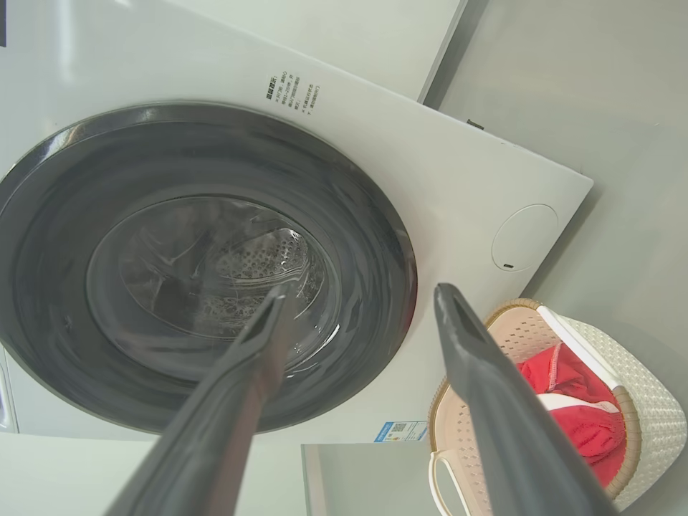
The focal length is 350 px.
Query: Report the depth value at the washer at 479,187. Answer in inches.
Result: Looks like 17.8 in.
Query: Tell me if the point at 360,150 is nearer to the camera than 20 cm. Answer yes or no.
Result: No.
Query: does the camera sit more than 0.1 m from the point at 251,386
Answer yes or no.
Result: No.
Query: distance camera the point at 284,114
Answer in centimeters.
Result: It's about 38.4 cm away.
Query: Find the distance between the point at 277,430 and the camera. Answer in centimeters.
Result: 61.1 cm.
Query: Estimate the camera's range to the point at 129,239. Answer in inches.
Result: It's about 17.0 in away.
